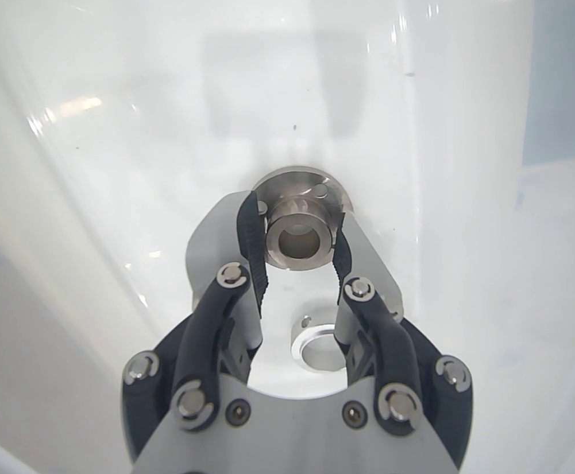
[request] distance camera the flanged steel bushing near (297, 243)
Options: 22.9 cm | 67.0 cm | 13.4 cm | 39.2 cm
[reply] 13.4 cm
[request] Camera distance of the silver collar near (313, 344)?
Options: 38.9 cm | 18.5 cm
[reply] 18.5 cm
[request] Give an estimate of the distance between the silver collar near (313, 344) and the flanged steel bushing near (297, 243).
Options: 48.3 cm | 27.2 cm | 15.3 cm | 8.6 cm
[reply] 8.6 cm
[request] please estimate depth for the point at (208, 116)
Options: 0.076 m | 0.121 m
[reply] 0.121 m
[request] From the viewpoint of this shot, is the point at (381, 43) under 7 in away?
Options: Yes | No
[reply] Yes
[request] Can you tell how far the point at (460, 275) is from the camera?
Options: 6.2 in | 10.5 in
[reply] 6.2 in
